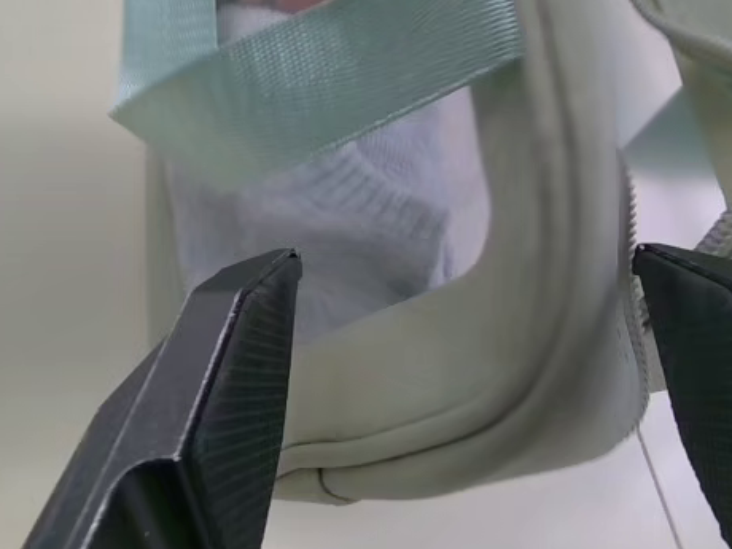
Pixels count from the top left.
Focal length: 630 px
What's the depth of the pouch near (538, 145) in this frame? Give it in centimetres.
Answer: About 8.7 centimetres
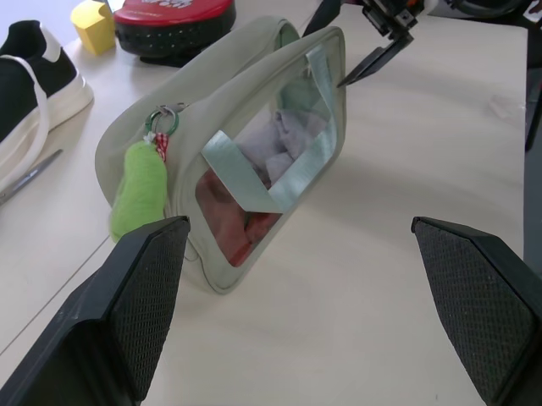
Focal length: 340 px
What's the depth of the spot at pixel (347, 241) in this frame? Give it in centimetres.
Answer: About 31.8 centimetres
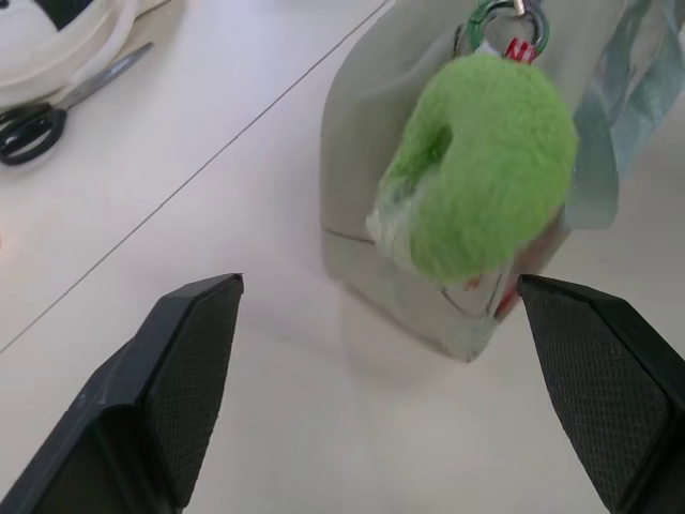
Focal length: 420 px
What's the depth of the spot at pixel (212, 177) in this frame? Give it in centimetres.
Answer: About 30.2 centimetres
